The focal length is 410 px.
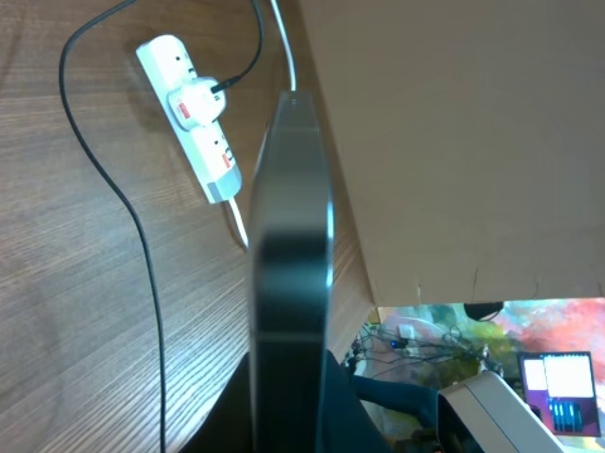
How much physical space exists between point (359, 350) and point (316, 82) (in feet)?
7.058

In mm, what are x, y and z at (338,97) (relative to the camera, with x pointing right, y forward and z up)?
(72, 837, 263)

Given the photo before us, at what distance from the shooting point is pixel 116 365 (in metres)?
0.392

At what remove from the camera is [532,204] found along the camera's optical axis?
759 mm

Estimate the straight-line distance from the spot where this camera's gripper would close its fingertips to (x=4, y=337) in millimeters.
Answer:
322

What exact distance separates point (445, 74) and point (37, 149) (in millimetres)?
659

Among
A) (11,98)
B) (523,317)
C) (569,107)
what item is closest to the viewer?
(11,98)

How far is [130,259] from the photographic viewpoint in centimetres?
41.9

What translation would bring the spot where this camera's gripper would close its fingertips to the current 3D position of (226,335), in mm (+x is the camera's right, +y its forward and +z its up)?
(-96, 435, -109)

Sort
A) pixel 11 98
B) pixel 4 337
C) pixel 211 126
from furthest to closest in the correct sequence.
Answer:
pixel 211 126 → pixel 11 98 → pixel 4 337

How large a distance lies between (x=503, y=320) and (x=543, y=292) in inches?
66.12

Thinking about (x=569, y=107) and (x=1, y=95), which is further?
(x=569, y=107)

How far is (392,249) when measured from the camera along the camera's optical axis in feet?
2.980

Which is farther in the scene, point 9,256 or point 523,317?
point 523,317

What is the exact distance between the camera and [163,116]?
0.478 m

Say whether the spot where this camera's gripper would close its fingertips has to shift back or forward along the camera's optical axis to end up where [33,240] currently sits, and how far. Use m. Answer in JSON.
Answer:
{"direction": "forward", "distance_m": 0.243}

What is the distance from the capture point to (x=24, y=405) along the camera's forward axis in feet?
1.043

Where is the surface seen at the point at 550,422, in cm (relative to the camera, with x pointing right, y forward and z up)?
(130.3, 217.5, -103.3)

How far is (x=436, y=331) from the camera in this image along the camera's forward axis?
8.047ft

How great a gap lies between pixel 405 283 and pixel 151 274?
24.86 inches

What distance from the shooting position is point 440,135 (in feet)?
2.561

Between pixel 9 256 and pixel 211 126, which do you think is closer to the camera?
pixel 9 256

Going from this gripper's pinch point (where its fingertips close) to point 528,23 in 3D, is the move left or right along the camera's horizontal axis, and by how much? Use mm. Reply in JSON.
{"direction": "right", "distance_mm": 369}

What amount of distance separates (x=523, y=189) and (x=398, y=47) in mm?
346

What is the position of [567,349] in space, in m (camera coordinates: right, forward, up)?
(1.427, 2.228, -0.662)

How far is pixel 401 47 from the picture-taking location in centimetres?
75.4

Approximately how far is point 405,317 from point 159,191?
2295 millimetres
